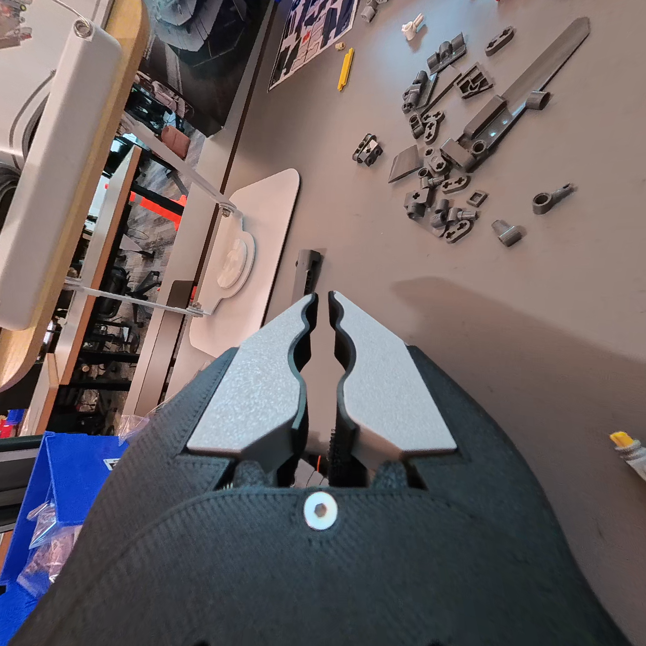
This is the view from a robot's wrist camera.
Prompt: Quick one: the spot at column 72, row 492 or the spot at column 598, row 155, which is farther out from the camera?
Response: The spot at column 72, row 492 is deeper.

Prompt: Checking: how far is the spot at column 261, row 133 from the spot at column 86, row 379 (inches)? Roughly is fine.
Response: About 73 in apart.

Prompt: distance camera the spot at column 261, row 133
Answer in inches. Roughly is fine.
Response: Somewhere near 15 in.

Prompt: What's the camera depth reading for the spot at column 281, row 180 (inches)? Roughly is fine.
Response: Roughly 12 in.

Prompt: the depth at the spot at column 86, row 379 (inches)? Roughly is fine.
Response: 62 in or so.

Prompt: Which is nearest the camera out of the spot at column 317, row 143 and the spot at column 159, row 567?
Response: The closer one is the spot at column 159, row 567.

